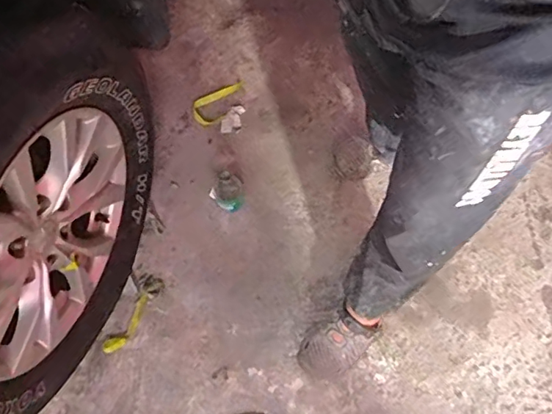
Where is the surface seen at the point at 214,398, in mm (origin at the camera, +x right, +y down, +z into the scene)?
(-139, 435, 1136)

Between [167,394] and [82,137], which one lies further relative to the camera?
[167,394]

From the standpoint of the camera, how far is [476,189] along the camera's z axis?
0.64m

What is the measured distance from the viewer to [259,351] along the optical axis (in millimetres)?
1167

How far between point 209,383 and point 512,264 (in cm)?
78.4

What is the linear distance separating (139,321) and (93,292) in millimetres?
150

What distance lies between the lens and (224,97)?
1392mm

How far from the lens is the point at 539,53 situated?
0.46 meters

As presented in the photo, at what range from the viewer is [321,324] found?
1.16 metres

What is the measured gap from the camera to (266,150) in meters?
1.34

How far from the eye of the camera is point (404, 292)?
961 mm

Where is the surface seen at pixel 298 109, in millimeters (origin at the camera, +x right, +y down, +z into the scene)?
(62, -272, 1391)

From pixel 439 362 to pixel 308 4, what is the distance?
42.46 inches

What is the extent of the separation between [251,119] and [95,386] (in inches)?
30.30

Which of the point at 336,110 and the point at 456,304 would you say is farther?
the point at 336,110

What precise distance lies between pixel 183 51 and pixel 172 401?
93.7 cm

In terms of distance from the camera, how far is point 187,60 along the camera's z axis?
143.2 centimetres

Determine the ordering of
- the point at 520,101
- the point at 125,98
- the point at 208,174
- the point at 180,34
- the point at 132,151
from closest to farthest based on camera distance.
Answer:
the point at 520,101, the point at 125,98, the point at 132,151, the point at 208,174, the point at 180,34

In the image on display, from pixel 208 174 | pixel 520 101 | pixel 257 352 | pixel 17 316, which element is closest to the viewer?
pixel 520 101

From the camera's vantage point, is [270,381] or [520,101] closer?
[520,101]

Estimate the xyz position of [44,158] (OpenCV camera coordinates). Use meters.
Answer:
(-0.363, -0.075, 0.787)

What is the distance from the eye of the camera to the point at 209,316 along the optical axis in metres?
1.19

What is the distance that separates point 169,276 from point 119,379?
258 mm
